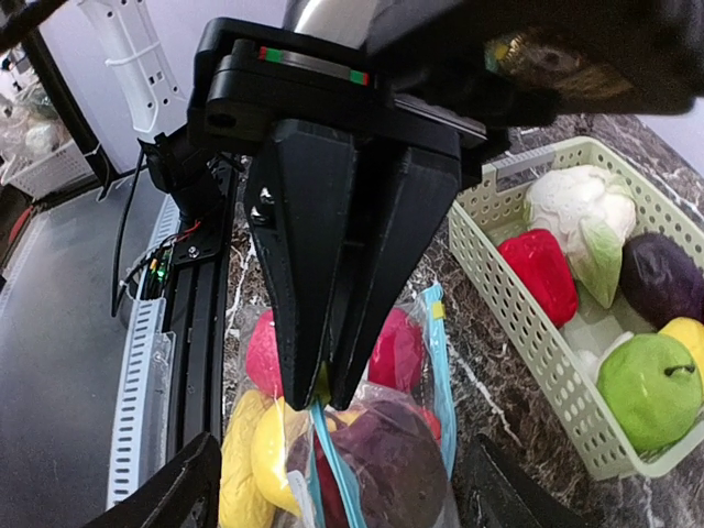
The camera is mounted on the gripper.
Compute the norm of the vector from the basket at <517, 286> to the point at <653, 139>. Answer: ~0.499 m
How much distance separates the camera from the point at <338, 364>? Answer: 0.108 m, roughly.
Give the depth of the point at <34, 176> relative to the camera. Answer: About 0.619 m from the camera.
Along the viewing direction, how far away is the point at <653, 139>? Answer: Roughly 0.454 m from the viewpoint.
